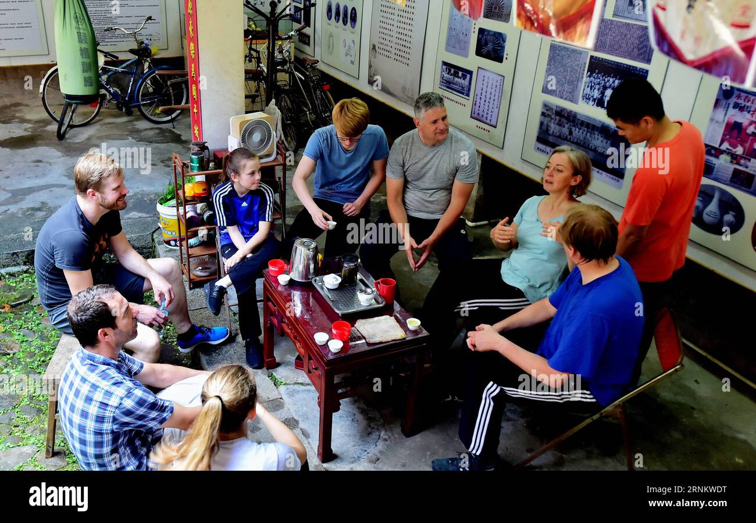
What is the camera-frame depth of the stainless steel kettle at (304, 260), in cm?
364.1
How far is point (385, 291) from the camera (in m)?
3.545
